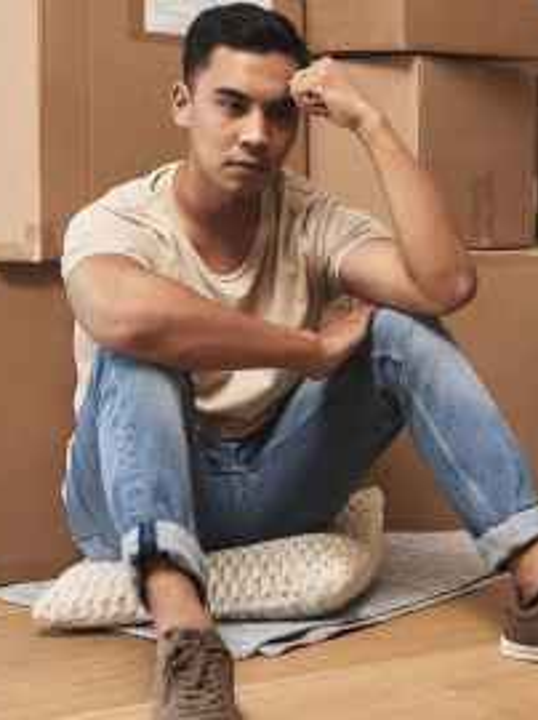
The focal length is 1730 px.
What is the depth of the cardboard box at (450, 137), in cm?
247.9
